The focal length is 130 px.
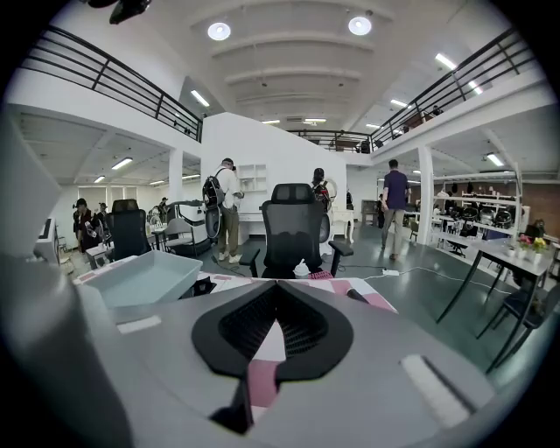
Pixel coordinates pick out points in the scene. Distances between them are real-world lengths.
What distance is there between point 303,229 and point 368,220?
6.18 meters

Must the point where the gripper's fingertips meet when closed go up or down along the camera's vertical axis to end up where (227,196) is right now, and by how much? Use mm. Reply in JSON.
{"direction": "up", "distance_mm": 434}

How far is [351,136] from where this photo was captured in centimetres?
454.0

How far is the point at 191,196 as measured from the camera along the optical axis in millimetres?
5351

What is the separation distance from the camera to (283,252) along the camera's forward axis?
1.10 metres

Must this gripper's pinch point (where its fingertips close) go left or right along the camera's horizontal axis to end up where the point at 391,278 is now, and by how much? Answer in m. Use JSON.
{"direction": "right", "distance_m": 1.571}

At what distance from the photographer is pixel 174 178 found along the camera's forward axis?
259.4 cm

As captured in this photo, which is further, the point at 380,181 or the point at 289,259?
the point at 380,181

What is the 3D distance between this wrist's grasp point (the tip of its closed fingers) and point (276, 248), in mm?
1017

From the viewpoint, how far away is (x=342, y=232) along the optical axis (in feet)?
11.30

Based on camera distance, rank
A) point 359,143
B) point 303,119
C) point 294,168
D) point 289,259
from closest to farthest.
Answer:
point 289,259 < point 294,168 < point 359,143 < point 303,119

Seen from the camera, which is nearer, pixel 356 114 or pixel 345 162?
pixel 345 162

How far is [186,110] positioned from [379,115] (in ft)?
26.03

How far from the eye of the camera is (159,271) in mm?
240

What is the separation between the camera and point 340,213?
289.9cm

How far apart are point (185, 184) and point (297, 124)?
22.305 ft

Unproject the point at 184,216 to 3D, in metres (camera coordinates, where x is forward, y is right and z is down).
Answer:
(2.287, -1.860, -0.075)

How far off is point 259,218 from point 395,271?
2.73 meters

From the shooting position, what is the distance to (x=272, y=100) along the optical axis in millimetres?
5106

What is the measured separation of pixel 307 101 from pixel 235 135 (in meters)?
4.81

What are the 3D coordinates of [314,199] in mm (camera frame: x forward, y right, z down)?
(1078, 299, -171)

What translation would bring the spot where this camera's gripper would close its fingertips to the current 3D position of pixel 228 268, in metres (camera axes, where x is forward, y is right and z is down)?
(1.865, -0.788, 0.710)

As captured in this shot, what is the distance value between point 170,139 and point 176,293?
3.72 m

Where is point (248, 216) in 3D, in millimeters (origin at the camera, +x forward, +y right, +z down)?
(2941, -692, -86)

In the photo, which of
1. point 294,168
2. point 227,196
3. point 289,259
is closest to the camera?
point 289,259

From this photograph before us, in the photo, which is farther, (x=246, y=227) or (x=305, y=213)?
(x=246, y=227)

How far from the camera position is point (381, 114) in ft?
14.07
